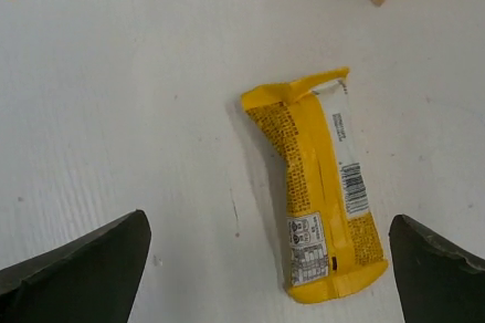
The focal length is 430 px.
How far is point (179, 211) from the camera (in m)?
0.25
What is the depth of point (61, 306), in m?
0.09
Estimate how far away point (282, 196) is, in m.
0.27
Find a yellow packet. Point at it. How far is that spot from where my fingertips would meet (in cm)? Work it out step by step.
Where the fingertips would meet: at (268, 225), depth ~ 14.9 cm
Yellow packet: at (302, 115), depth ~ 24.4 cm
Forward = object depth - fingertip depth = 24.4 - 14.9 = 9.5 cm
Right of the fingertips ~ 1.5 cm
Down from the fingertips ~ -5.1 cm
Total distance = sqrt(forward**2 + right**2 + down**2) = sqrt(9.5**2 + 1.5**2 + (-5.1)**2) = 10.9 cm
